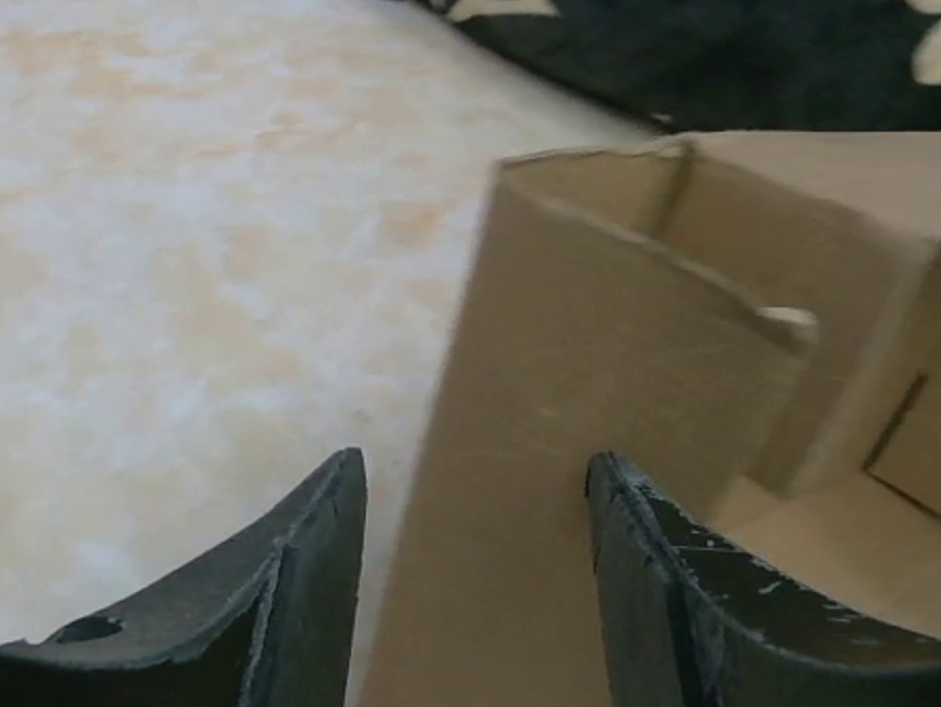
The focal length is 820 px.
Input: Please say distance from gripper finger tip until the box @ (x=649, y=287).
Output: 4 centimeters
